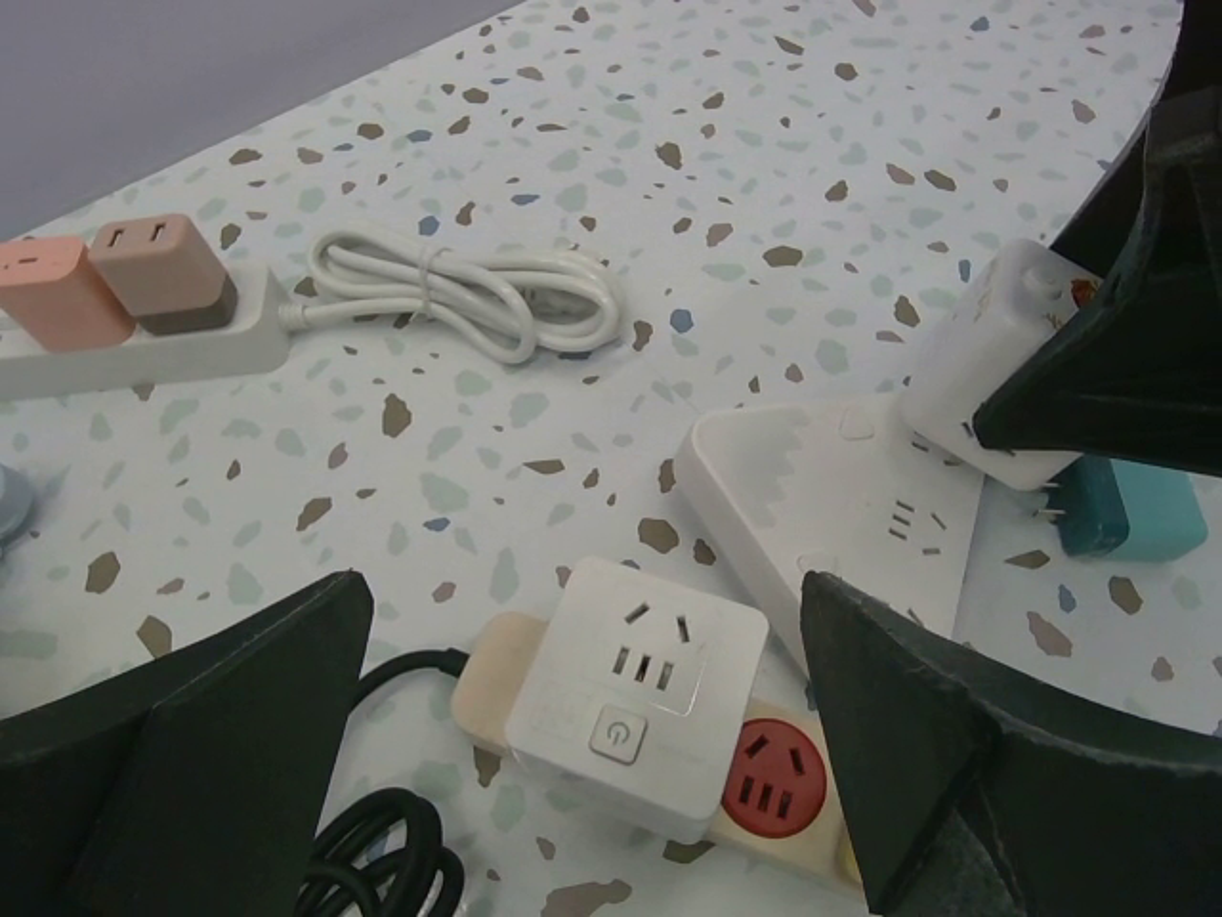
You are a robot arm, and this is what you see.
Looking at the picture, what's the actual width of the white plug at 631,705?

Around 5.7 cm

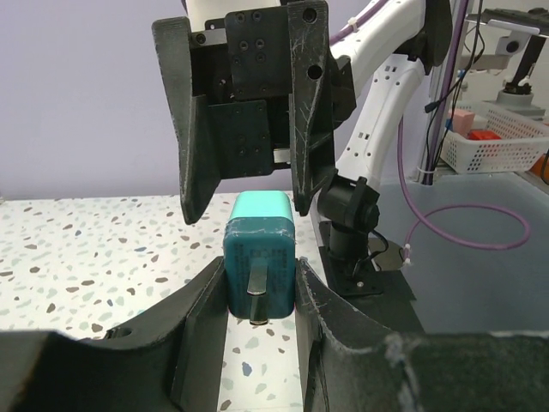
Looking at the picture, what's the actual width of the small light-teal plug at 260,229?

Around 2.6 cm

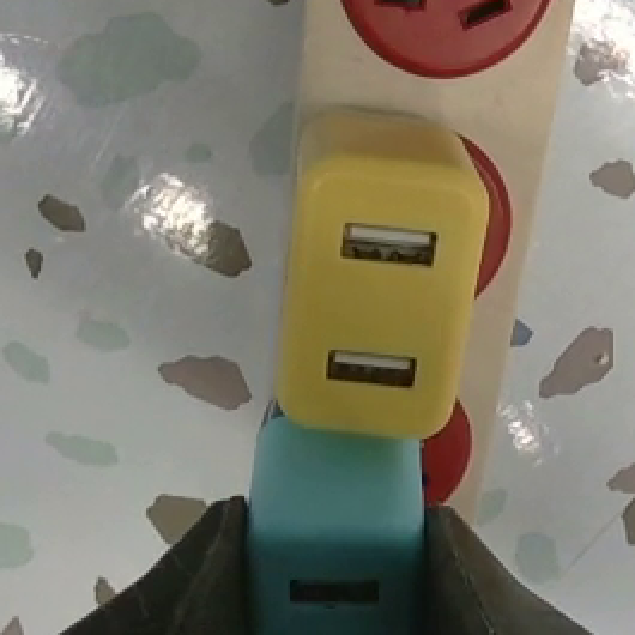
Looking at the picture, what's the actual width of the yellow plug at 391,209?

Around 2.5 cm

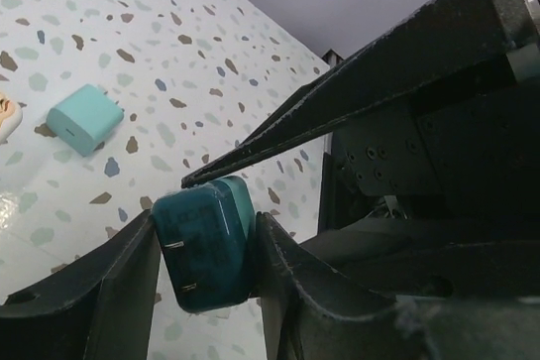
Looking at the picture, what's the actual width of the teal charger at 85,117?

Around 4.0 cm

